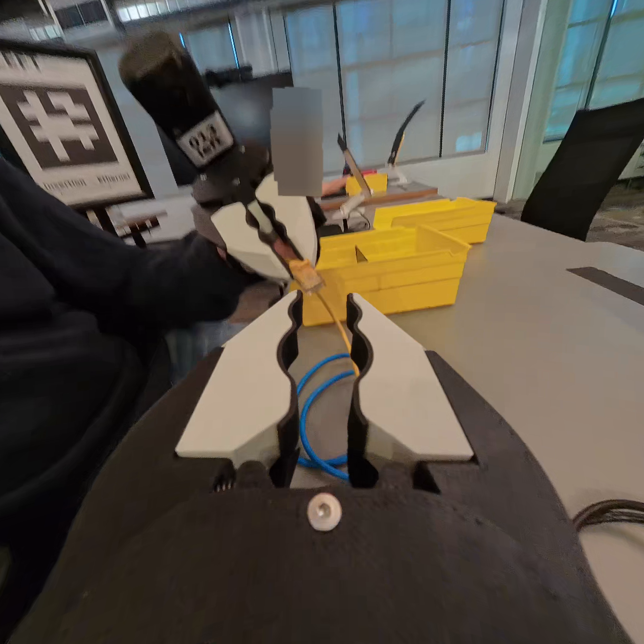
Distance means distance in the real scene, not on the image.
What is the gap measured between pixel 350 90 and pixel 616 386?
533.9 centimetres

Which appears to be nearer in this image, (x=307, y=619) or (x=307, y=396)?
(x=307, y=619)

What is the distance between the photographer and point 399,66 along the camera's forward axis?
408.8 centimetres

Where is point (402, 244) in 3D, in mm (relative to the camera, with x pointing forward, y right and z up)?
(618, 180, 171)

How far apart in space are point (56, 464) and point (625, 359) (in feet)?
1.951

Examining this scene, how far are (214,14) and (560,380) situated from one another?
16.962 feet

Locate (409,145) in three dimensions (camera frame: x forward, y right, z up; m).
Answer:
(4.558, 1.446, 2.890)

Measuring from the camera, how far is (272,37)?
3695 mm

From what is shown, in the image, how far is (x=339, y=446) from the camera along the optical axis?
27.3 cm

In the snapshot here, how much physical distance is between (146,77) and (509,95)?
19.215 ft

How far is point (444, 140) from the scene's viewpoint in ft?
14.767

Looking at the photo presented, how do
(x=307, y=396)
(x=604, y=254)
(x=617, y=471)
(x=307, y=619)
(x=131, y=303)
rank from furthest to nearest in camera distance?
(x=604, y=254) → (x=131, y=303) → (x=307, y=396) → (x=617, y=471) → (x=307, y=619)

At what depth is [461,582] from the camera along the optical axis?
0.138 feet

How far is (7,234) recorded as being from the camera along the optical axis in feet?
0.977

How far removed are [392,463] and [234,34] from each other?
5.629 metres

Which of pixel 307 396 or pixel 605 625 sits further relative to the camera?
pixel 307 396

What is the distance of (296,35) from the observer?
3.929 meters

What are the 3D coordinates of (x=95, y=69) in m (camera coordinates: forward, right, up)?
(0.623, -0.504, 0.563)

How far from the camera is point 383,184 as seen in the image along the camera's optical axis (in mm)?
1972

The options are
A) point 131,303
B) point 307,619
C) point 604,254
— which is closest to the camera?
point 307,619

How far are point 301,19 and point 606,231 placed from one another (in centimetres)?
465.7

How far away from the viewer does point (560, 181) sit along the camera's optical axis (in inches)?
43.80

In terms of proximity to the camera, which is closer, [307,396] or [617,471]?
[617,471]
